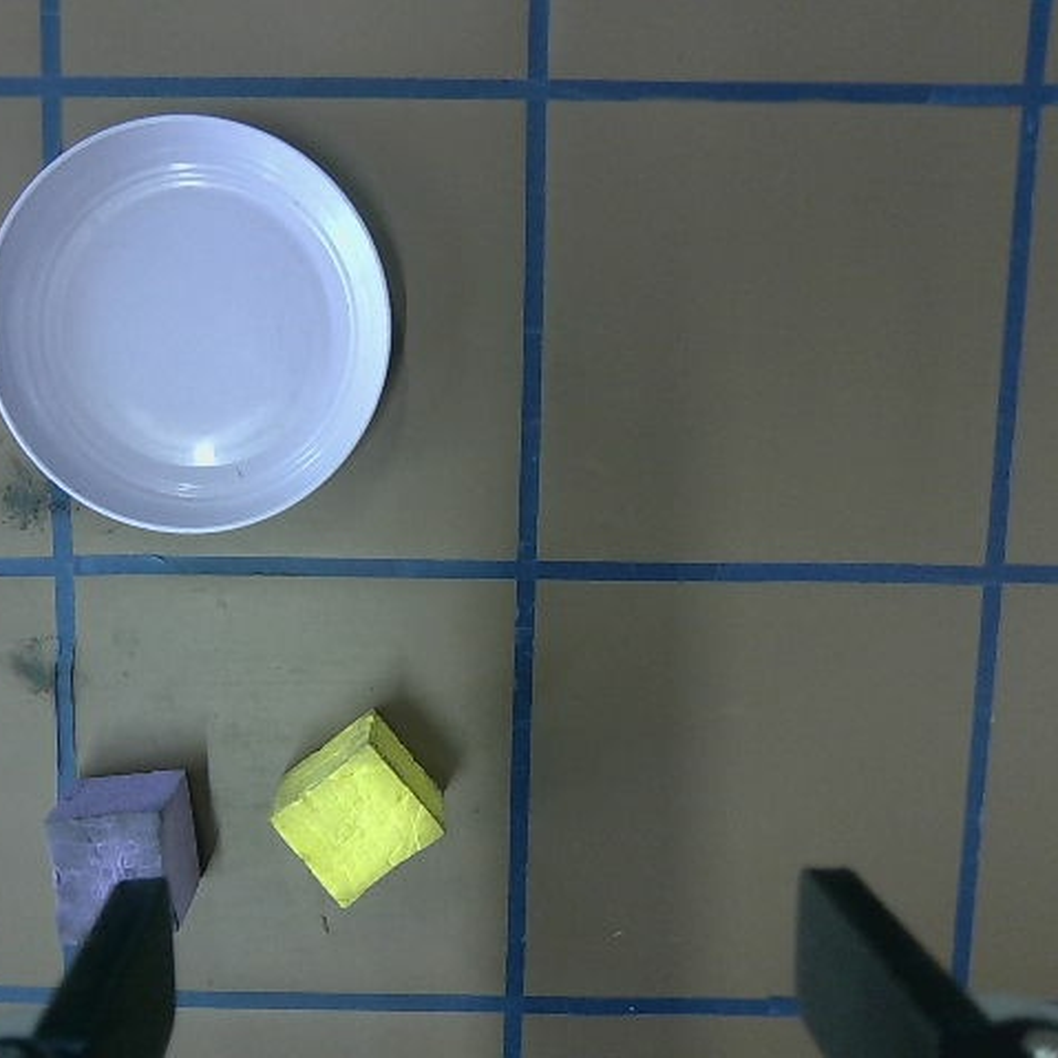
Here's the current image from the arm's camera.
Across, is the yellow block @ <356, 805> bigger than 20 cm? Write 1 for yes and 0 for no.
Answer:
0
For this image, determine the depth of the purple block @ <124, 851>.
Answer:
48.9 cm
